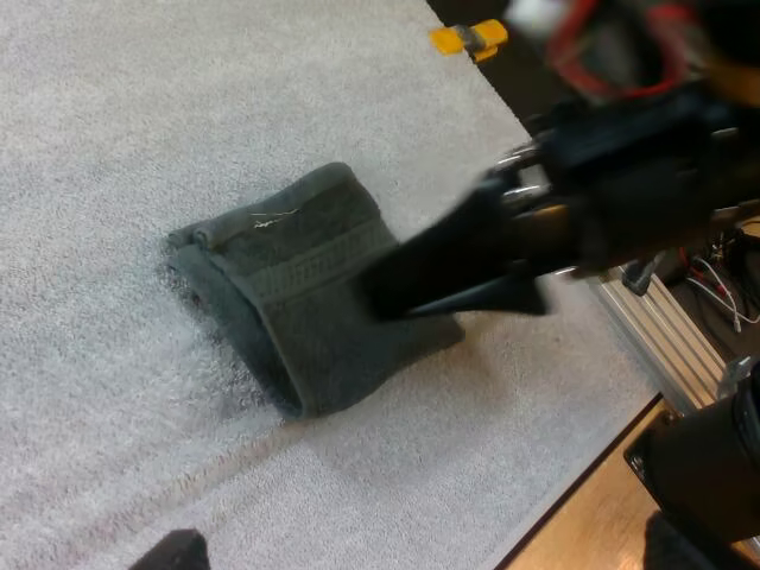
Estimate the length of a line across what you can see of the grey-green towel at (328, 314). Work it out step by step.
Real size ≈ 12.9 cm
Opposite edges: (253, 204), (378, 387)
Size in the image = √((378 − 253)² + (387 − 204)²) = 222 px
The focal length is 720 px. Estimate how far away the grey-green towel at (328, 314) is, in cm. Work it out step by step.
Distance = focal length × real size / size in the image = 720 × 12.9 / 222 = 41.8 cm
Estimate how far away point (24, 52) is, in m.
0.396
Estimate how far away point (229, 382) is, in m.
0.374
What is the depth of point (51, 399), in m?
0.331
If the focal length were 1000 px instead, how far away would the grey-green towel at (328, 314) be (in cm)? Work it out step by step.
Distance = focal length × real size / size in the image = 1000 × 12.9 / 222 = 58.1 cm
